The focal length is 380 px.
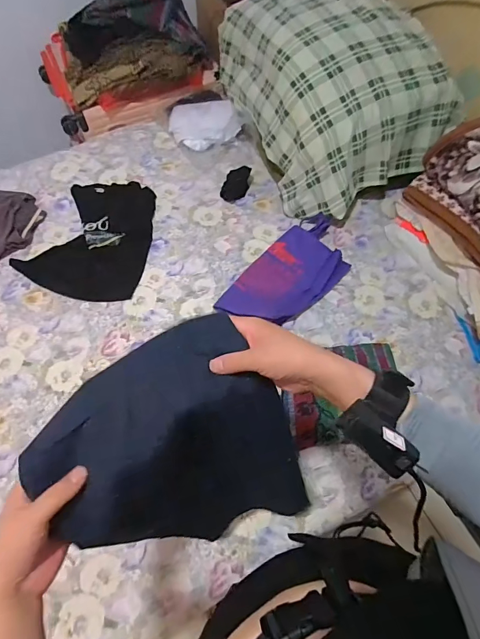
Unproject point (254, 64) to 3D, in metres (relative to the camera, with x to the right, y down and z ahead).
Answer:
(0.050, -0.856, 1.241)

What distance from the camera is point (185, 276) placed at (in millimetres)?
1141

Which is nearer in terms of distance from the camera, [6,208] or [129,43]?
[6,208]

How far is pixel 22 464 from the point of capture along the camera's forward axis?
35.2 centimetres

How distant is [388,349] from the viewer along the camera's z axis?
40.69 inches

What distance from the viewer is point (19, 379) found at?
0.984 meters

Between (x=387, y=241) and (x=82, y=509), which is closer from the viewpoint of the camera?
(x=82, y=509)

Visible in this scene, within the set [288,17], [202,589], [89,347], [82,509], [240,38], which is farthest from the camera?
[240,38]

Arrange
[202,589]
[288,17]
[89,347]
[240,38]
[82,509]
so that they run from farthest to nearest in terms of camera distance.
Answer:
[240,38]
[288,17]
[89,347]
[202,589]
[82,509]

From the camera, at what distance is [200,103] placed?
142.6 cm

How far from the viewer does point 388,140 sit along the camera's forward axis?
3.698 feet

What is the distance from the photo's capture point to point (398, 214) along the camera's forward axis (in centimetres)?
120.7

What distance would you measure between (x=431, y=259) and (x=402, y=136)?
0.387 meters

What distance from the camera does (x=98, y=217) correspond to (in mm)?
1243

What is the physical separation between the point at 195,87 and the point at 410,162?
0.879 metres

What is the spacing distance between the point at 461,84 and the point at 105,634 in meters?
1.830

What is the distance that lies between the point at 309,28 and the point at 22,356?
125.2 cm

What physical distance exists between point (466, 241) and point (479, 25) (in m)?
0.705

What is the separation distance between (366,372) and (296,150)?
37.84 inches

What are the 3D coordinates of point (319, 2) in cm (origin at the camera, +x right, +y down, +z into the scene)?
(24.8, -98.8, 114.7)

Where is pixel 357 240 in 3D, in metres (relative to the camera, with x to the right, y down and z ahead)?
(0.389, -0.262, 1.238)

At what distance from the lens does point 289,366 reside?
1.177 feet

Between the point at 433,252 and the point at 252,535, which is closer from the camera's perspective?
the point at 252,535
